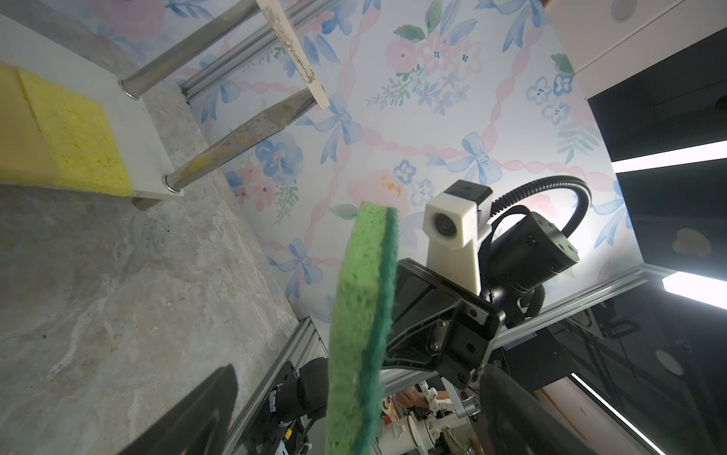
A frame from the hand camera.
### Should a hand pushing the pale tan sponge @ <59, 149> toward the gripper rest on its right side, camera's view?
No.

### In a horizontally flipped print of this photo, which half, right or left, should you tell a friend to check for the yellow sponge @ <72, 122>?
Right.

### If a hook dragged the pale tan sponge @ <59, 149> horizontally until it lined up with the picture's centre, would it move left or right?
Right.

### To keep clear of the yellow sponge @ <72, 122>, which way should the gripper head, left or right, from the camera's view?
Right.

